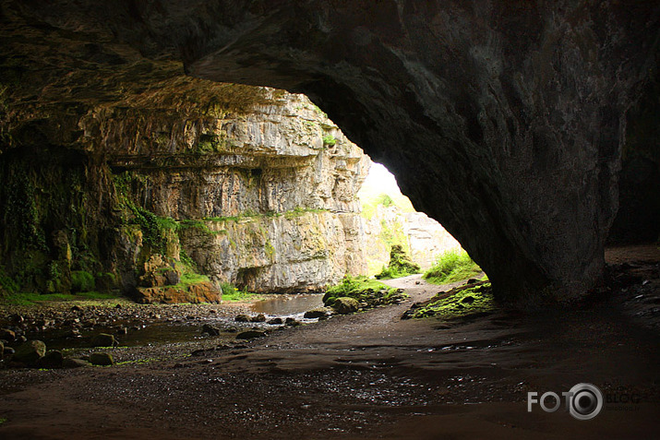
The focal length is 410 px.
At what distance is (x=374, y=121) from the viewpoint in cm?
684

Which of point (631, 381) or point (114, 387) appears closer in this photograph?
point (631, 381)

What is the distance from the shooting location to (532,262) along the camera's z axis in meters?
5.77

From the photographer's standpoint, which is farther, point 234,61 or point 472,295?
point 472,295

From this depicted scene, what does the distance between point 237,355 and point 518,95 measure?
16.3ft

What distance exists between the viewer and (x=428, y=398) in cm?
284

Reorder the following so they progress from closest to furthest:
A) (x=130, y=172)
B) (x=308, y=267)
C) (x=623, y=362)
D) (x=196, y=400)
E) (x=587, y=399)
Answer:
1. (x=587, y=399)
2. (x=623, y=362)
3. (x=196, y=400)
4. (x=130, y=172)
5. (x=308, y=267)

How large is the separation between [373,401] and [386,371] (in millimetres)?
876

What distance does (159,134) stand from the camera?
2117cm

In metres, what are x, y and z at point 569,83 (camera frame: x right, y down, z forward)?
(2.98, -1.70, 5.09)

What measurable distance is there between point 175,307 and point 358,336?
11.4 metres

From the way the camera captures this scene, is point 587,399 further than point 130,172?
No

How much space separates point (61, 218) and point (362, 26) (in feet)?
59.7

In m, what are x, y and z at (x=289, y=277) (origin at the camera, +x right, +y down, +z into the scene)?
(-2.79, 3.93, 28.12)

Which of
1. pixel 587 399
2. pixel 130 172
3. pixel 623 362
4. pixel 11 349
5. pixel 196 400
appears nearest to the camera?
pixel 587 399

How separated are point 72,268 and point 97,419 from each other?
17.9 metres

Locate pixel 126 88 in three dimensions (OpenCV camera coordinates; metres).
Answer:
(-6.93, -4.50, 13.97)

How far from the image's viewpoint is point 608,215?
578cm

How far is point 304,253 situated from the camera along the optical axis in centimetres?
2891

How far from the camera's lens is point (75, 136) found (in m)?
16.8

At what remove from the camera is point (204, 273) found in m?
23.8

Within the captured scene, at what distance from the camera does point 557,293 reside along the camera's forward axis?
18.6 ft

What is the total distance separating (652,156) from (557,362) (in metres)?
6.60
